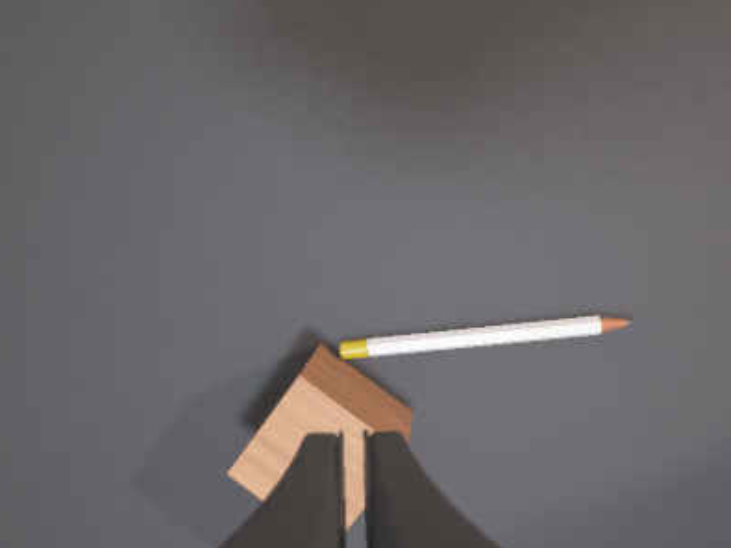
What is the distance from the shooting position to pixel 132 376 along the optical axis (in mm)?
450

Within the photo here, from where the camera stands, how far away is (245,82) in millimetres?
419

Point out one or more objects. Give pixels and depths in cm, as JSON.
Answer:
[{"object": "pencil", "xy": [480, 336], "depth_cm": 41.8}, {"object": "cube", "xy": [319, 410], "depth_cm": 38.0}]

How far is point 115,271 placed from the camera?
0.44 metres

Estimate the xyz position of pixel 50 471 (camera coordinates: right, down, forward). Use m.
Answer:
(-0.172, 0.108, 0.464)

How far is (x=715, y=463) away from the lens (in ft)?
1.39

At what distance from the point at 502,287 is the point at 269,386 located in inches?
5.09

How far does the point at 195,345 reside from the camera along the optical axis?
44.4 cm

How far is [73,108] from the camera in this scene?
1.413ft

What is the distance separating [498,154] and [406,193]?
1.89 inches

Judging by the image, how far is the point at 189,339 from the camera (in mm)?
443

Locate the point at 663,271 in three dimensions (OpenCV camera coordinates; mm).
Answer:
(142, -1, 412)

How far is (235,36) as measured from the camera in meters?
0.42

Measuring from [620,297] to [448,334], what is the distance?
0.08 m
